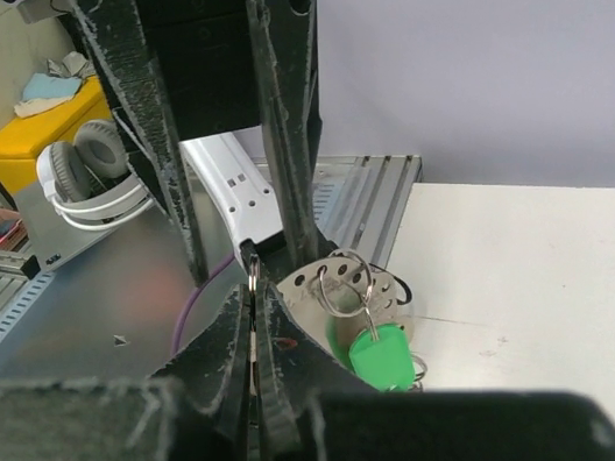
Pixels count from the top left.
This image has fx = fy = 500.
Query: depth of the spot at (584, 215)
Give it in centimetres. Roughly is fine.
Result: 55 centimetres
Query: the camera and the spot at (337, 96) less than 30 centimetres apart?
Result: no
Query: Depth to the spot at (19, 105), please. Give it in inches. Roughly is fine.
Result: 94 inches
